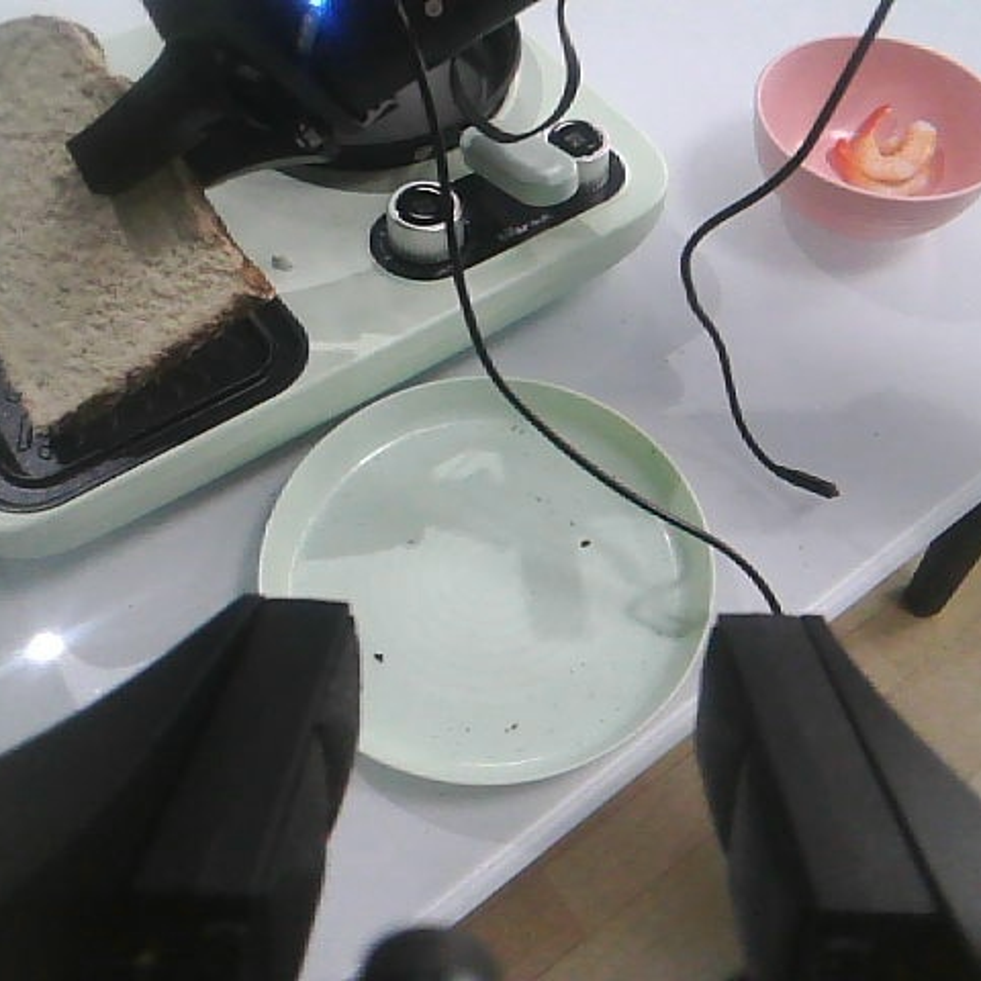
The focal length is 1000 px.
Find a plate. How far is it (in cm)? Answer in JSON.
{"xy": [530, 612], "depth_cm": 41.5}
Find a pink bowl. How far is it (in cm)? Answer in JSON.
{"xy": [902, 76], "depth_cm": 56.7}
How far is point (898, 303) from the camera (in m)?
0.530
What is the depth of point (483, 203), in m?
0.465
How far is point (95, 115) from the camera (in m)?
0.356
